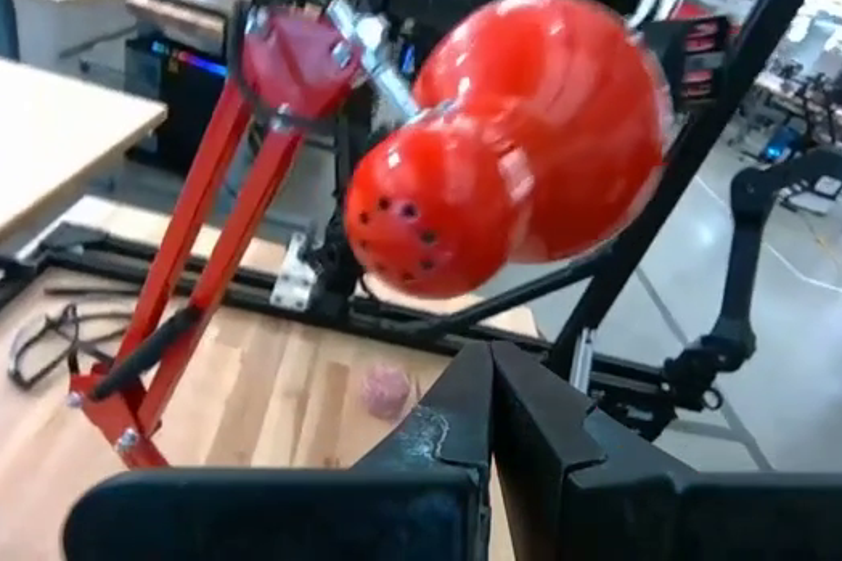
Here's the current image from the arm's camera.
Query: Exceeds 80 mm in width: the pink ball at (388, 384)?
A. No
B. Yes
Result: A. No
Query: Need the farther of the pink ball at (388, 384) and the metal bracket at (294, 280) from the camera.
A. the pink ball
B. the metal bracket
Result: B. the metal bracket
